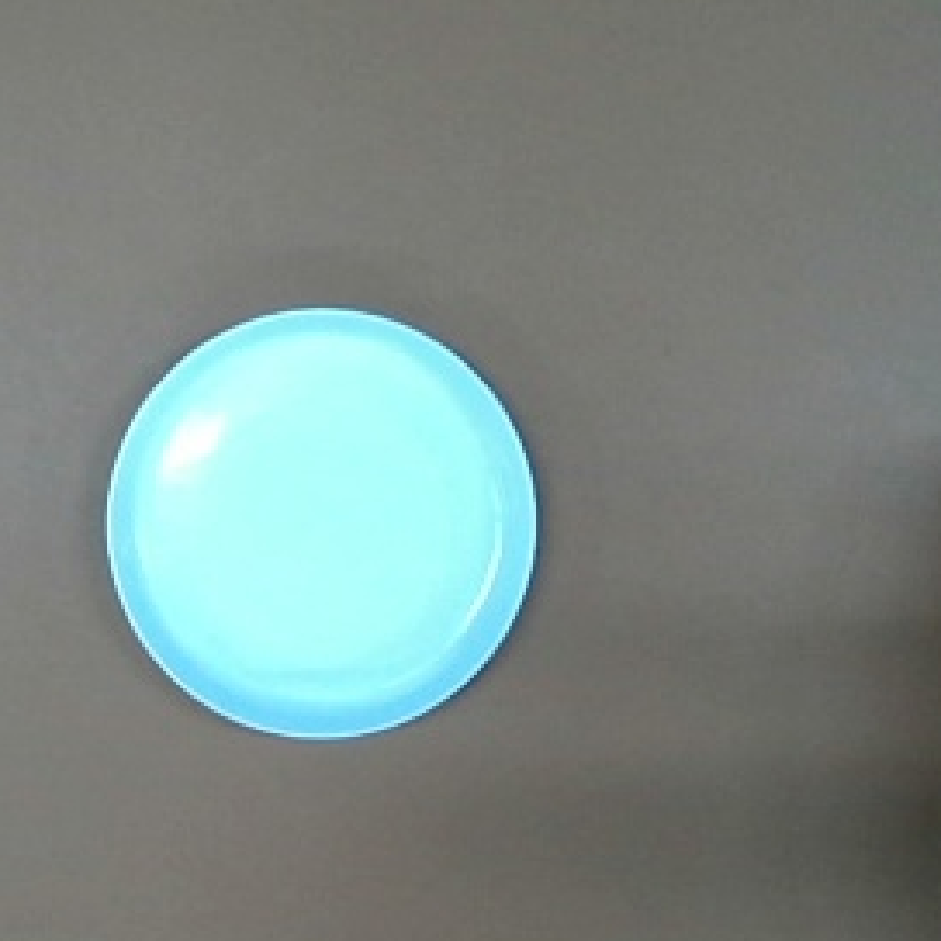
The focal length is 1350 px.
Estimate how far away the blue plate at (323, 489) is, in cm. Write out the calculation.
Real size ≈ 18.7 cm
Opposite edges: (321, 309), (321, 738)
Size in pixels = 738 - 309 = 429 px
Depth = focal length · real size / size in pixels = 1350 · 18.7 / 429 = 58.8 cm
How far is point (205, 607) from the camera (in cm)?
59.7
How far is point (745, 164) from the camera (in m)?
0.590
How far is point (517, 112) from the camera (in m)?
0.587
